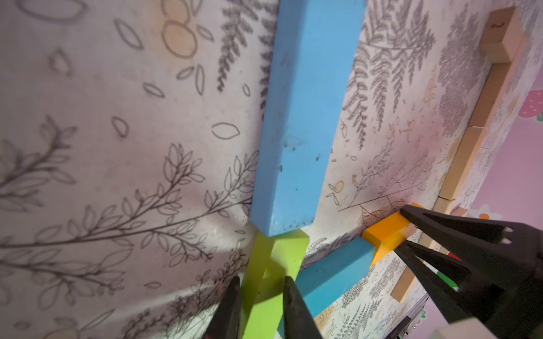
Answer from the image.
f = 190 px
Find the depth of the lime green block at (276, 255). Around 8.3 cm
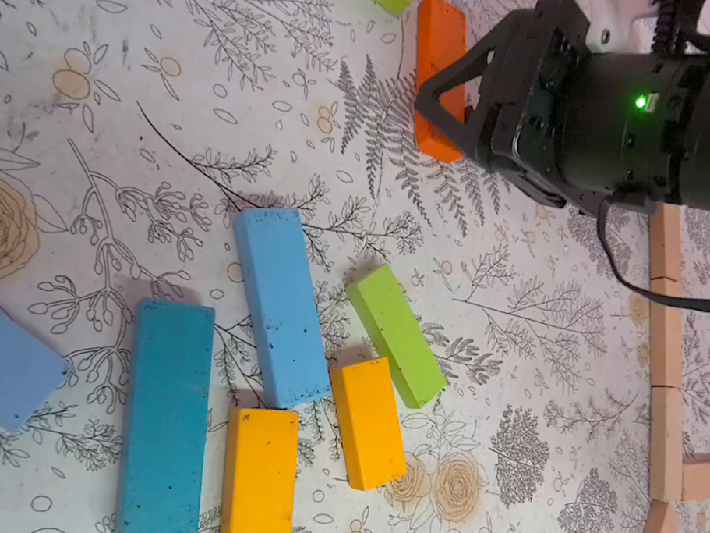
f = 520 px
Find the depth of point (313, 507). Around 24.9 cm
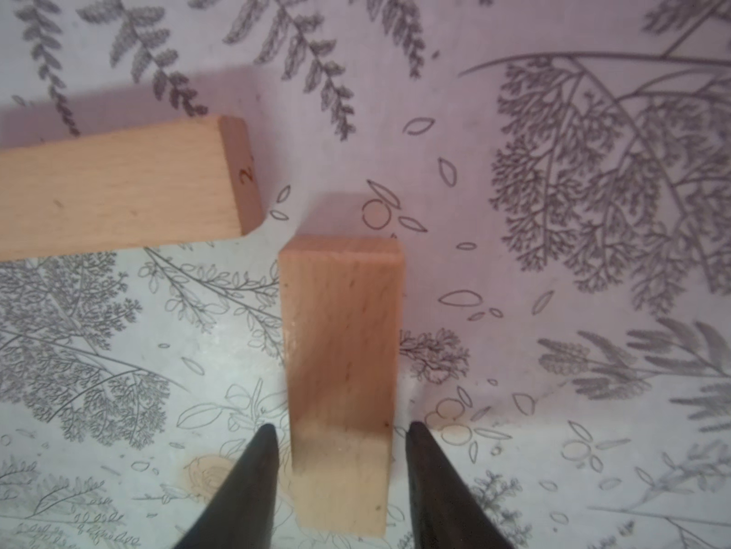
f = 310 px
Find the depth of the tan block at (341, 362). Around 7.8 cm
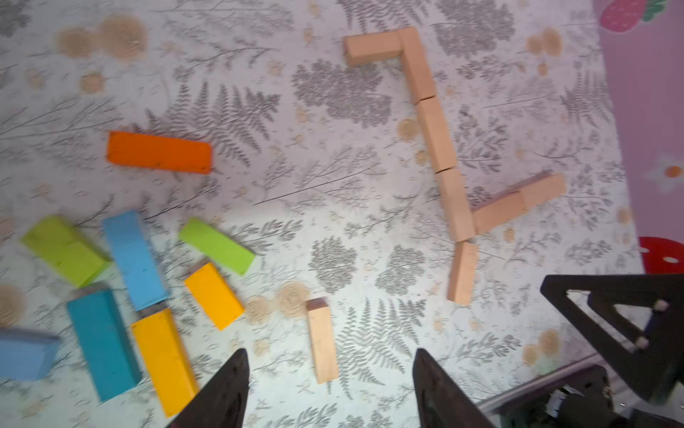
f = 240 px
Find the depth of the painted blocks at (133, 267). Around 22.5 cm
